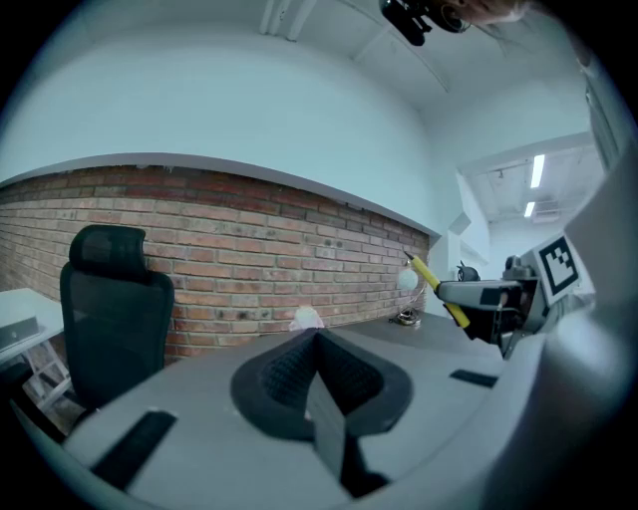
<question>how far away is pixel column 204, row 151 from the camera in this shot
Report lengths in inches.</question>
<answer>From where the picture was taken, pixel column 204, row 151 is about 15.1 in away.</answer>
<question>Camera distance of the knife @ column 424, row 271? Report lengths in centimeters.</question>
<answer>In this image, the depth of the knife @ column 424, row 271 is roughly 18.3 cm.</answer>
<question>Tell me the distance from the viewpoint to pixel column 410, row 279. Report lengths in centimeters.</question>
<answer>From the viewpoint of this photo, pixel column 410, row 279 is 78.6 cm away.</answer>
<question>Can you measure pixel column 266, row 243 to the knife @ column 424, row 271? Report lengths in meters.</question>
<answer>Straight-line distance, pixel column 266, row 243 to the knife @ column 424, row 271: 0.570 m.</answer>
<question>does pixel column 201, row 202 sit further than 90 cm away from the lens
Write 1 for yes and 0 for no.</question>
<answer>0</answer>
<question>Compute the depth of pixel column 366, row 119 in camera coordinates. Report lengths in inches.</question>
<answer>Pixel column 366, row 119 appears at a camera distance of 29.1 in.</answer>
